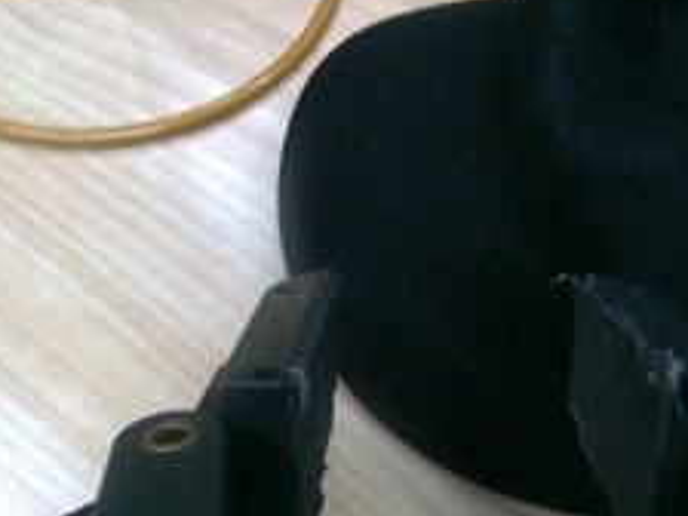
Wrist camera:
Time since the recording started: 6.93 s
Prompt: Checking: how far is the point at (311,225) from the brim at (416,238)?
Response: 1.1 inches

Prompt: Tell me the distance from the camera to the brim at (416,238).
Response: 6.9 inches

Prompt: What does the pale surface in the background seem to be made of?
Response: Wood, or a wood-look material

Prompt: How far does the point at (499,406) lie from the point of view of this shot?
Response: 6.4 inches

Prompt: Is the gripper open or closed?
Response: It's open

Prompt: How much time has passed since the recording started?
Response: 6.93 s

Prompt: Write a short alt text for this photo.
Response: A gripper reaches toward a dark cap on a pale wood-grain surface, with a curved yellowish-brown cord or ring nearby.

